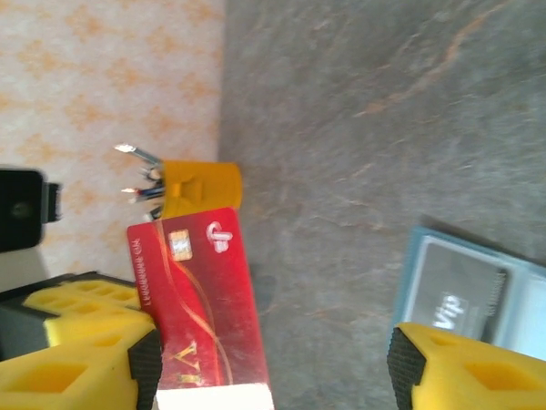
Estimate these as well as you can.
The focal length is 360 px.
Q1. Compared with pixel (499, 134), is the thin red credit card at (201, 308) closer to the camera?
(A) Yes
(B) No
A1. (A) Yes

Q2. Tell me the distance from the camera to pixel (321, 364).
(A) 133.6 cm
(B) 36.4 cm
(C) 69.7 cm
A2. (B) 36.4 cm

Q3. Which is the more faraway one, pixel (2, 209) or pixel (249, 201)?
(A) pixel (249, 201)
(B) pixel (2, 209)
A3. (A) pixel (249, 201)

Q4. What is the true 3D distance from the thin red credit card at (201, 308) to pixel (499, 134)?
(A) 8.3 cm
(B) 20.0 cm
(C) 12.9 cm
A4. (B) 20.0 cm

Q5. I want to know how far pixel (285, 21) is from the camera.
(A) 64.0 cm
(B) 138.1 cm
(C) 94.0 cm
(D) 43.6 cm
A5. (D) 43.6 cm

Q6. Depth reading at pixel (52, 102)?
(A) 56.5 cm
(B) 299.6 cm
(C) 98.5 cm
(D) 171.8 cm
A6. (A) 56.5 cm

Q7. Compute the depth of pixel (389, 297) in camera coordinates.
(A) 16.1 cm
(B) 28.7 cm
A7. (B) 28.7 cm

